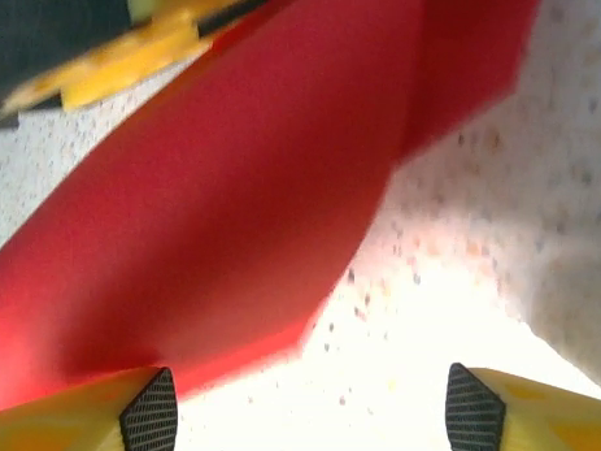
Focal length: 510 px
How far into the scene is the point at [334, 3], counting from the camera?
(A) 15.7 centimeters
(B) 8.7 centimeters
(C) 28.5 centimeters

(B) 8.7 centimeters

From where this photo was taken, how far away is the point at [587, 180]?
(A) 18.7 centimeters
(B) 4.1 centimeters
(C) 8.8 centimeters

(C) 8.8 centimeters

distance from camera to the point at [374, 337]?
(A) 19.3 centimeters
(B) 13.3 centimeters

(B) 13.3 centimeters

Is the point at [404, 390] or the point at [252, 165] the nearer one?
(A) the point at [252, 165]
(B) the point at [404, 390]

(A) the point at [252, 165]

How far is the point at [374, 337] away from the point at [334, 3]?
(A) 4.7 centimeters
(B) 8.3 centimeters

(B) 8.3 centimeters

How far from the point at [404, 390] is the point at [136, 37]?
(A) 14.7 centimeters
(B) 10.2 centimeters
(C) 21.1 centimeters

(B) 10.2 centimeters

